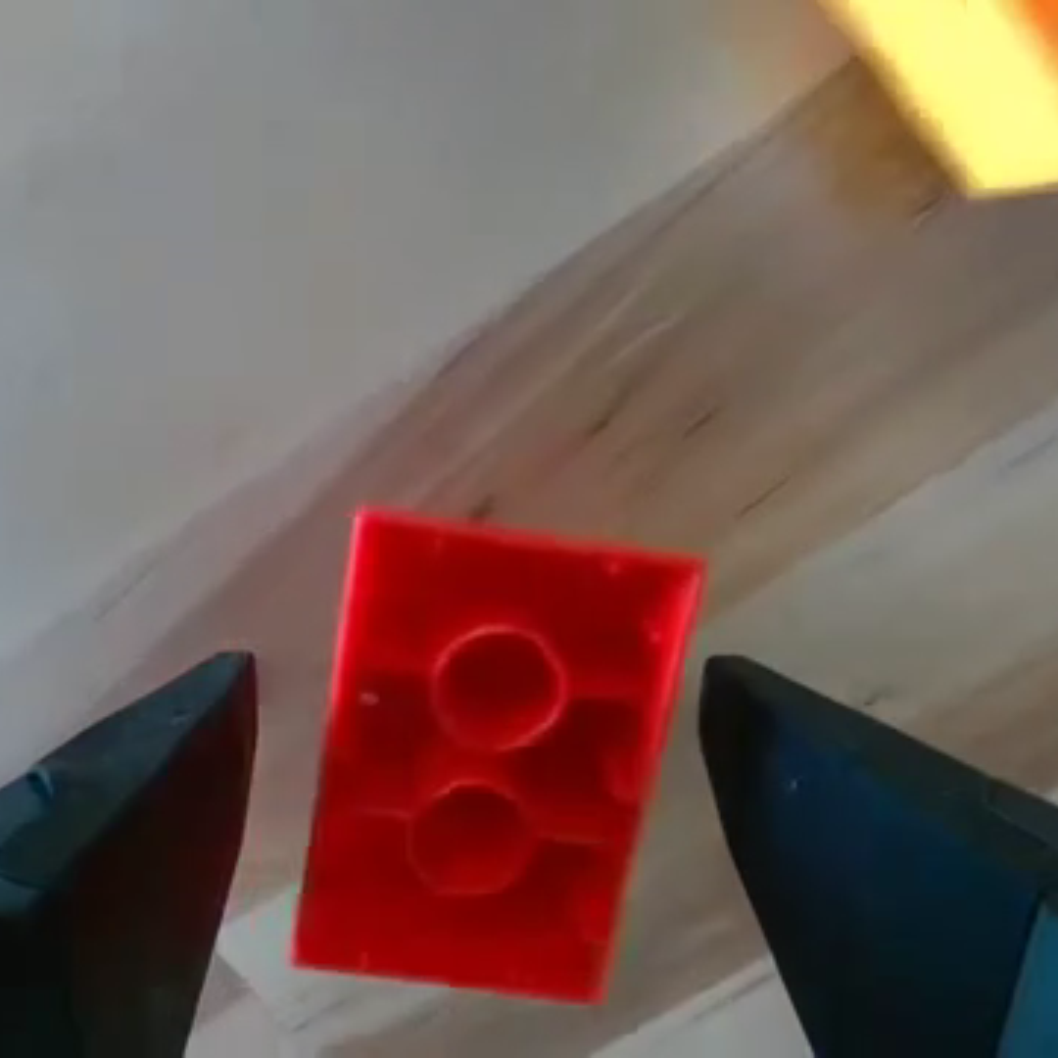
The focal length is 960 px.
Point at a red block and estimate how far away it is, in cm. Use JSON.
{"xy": [509, 636], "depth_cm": 9.1}
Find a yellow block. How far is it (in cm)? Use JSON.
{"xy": [1038, 83], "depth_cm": 7.7}
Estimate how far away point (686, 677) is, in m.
0.115
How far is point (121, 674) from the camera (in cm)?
11.4
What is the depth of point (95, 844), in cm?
6.5
